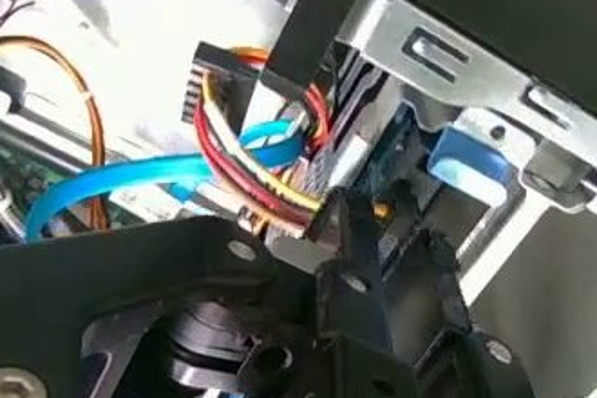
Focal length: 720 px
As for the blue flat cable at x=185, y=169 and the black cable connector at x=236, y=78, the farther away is the blue flat cable.
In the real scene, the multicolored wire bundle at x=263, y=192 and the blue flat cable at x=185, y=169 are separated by 5.2 cm, point to point.
